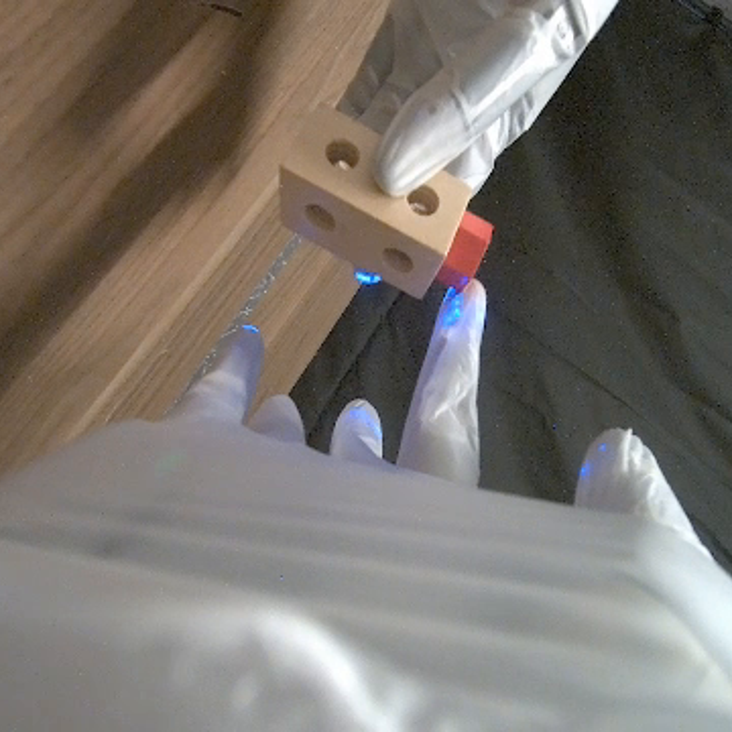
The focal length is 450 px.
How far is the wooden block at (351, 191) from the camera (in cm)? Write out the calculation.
True size ≈ 5.9 cm
Edges: (287, 155), (448, 247)
Size in the image = √((448 - 287)² + (247 - 155)²) = 185 px
Distance from the camera = focal length × true size / size in the image = 450 × 5.9 / 185 = 14.4 cm
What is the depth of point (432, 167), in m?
0.145
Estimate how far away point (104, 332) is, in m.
0.240
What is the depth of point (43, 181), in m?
0.170
